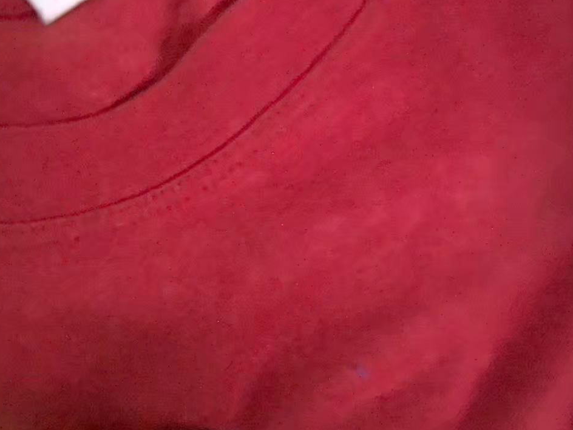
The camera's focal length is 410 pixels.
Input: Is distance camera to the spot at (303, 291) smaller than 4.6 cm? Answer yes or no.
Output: no
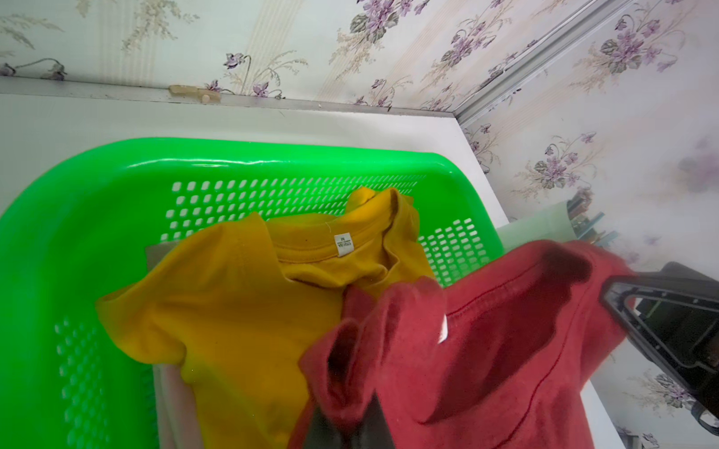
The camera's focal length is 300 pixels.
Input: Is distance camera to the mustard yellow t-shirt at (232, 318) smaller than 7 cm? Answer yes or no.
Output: no
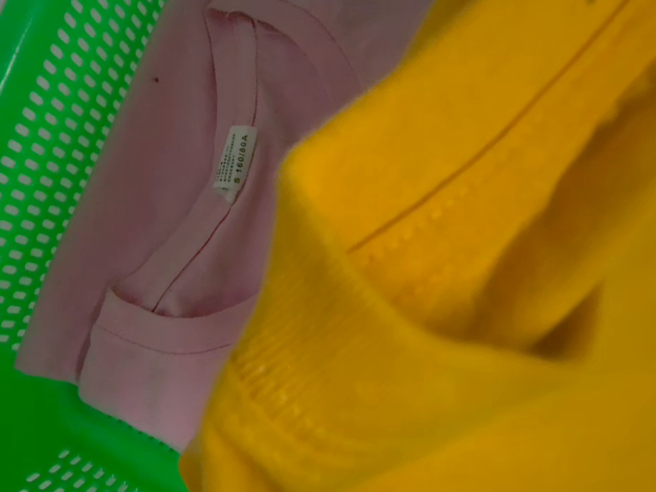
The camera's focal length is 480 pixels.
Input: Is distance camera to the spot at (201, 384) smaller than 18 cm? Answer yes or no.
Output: no
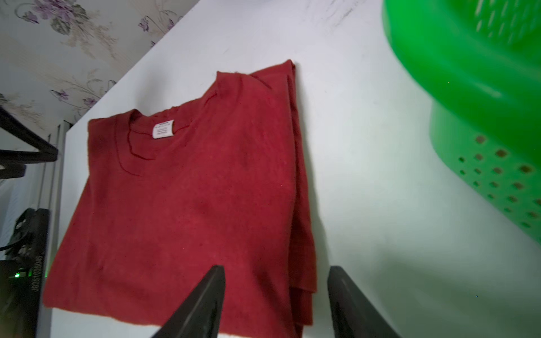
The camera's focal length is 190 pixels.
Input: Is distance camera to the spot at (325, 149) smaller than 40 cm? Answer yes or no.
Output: yes
